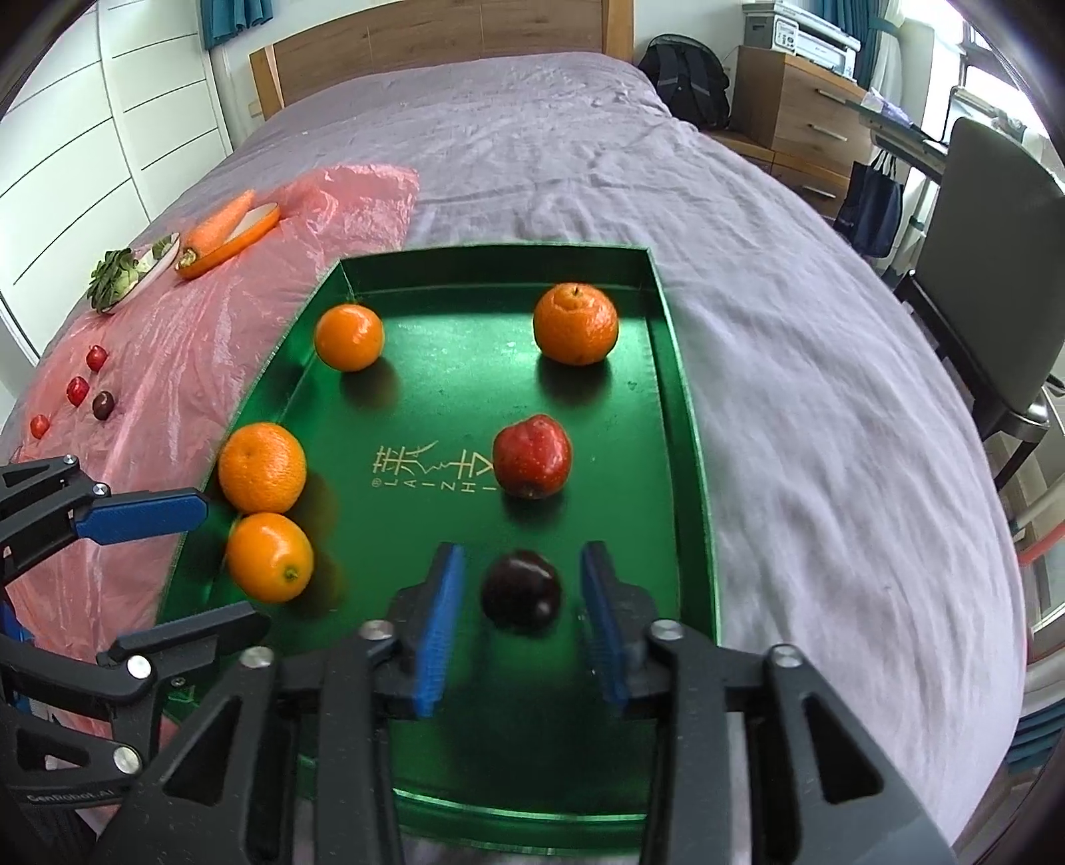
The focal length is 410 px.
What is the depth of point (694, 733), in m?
0.049
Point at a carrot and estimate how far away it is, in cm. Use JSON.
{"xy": [217, 223], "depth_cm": 38.0}
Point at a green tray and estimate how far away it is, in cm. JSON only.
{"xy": [680, 400], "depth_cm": 16.6}
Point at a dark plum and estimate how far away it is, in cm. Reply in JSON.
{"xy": [521, 593], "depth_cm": 12.8}
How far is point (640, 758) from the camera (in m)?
0.107
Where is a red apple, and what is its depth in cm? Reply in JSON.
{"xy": [533, 456], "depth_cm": 15.3}
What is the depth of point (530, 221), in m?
0.317
